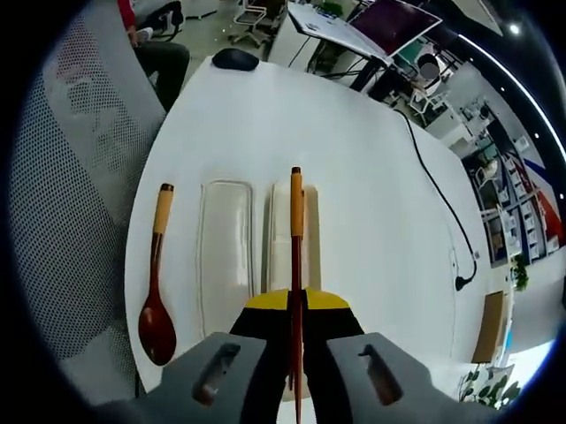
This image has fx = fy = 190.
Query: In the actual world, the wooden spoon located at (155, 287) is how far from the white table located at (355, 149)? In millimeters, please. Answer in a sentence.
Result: I'd say 347 mm.
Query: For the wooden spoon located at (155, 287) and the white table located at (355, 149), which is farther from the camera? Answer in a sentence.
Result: I'd go with the white table.
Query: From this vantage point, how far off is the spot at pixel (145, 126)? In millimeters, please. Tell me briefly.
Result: About 172 mm from the camera.
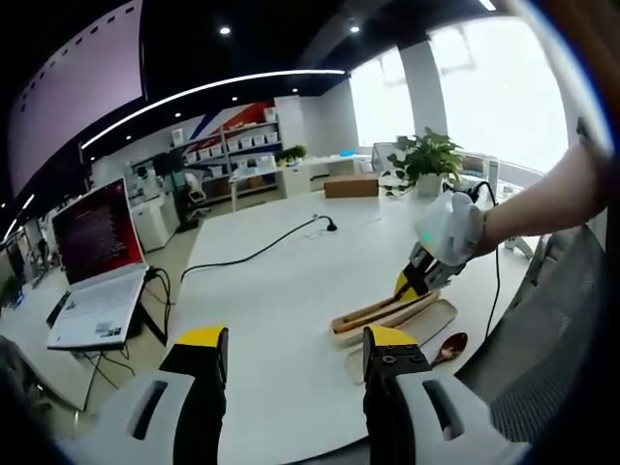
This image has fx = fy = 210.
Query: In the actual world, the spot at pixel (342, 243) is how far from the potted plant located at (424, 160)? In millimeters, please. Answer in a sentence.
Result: I'd say 689 mm.
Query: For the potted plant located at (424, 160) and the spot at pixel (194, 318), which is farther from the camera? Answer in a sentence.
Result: I'd go with the potted plant located at (424, 160).
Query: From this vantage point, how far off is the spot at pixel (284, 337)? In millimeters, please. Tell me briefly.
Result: About 341 mm from the camera.
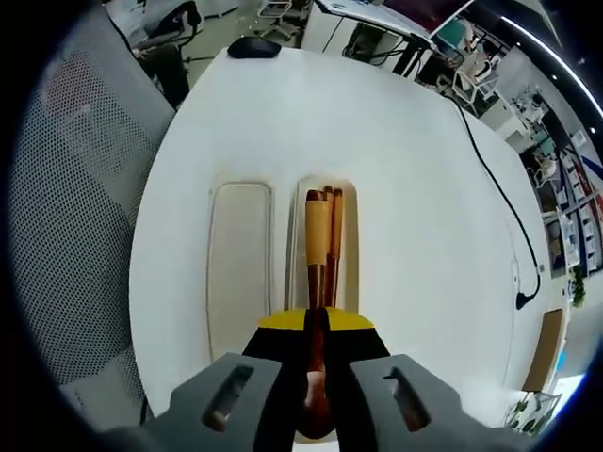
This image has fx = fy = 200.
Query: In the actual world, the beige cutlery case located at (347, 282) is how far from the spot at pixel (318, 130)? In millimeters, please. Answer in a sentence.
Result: I'd say 171 mm.
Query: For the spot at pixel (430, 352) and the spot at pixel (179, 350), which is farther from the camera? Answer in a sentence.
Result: I'd go with the spot at pixel (430, 352).
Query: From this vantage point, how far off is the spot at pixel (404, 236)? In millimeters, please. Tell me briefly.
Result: About 193 mm from the camera.
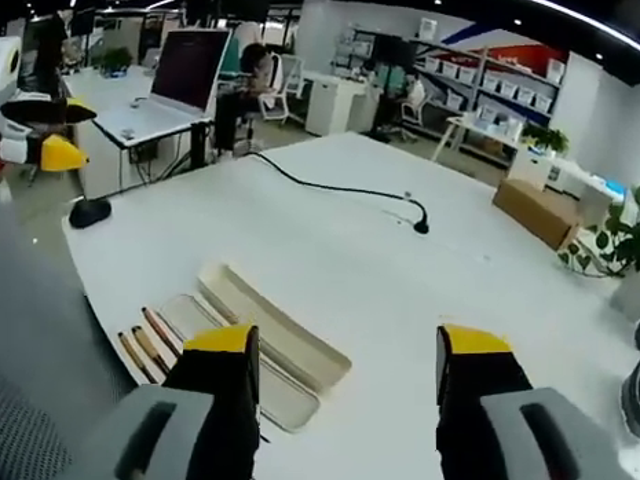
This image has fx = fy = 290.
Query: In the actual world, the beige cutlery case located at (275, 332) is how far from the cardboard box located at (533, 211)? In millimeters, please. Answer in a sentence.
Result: I'd say 828 mm.
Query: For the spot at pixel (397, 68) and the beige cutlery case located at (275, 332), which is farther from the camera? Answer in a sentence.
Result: I'd go with the spot at pixel (397, 68).
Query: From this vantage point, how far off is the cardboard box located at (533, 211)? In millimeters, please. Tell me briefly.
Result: About 729 mm from the camera.
